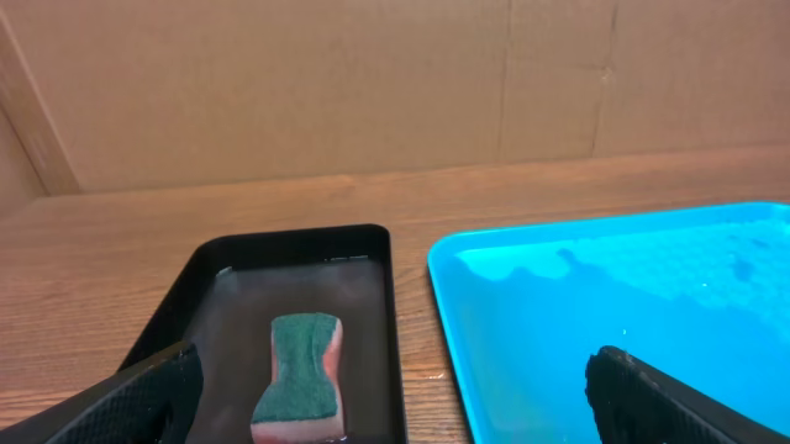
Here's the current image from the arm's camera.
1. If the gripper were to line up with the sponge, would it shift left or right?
left
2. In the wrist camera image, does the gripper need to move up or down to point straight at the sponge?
down
